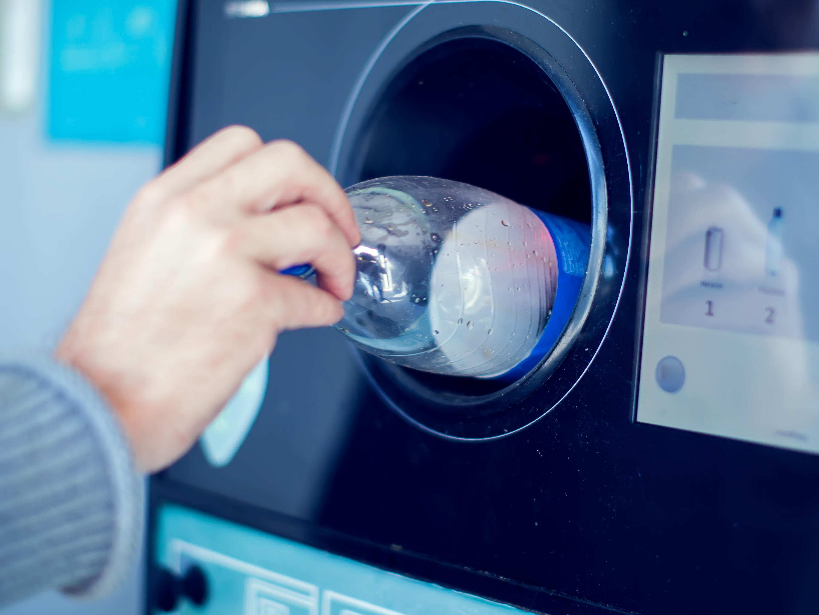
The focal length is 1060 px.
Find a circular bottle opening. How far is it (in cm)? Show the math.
Position in the image: (479, 148)
Endpoints: (468, 402), (479, 34)
Span in pixels = √((479 - 468)² + (402 - 34)²) = 368 px
True span ≈ 15.2 cm
Depth = focal length · true span / span in pixels = 1060 · 15.2 / 368 = 43.8 cm
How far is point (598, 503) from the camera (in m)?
0.36
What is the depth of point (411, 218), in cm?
40.4
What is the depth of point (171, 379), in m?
0.31
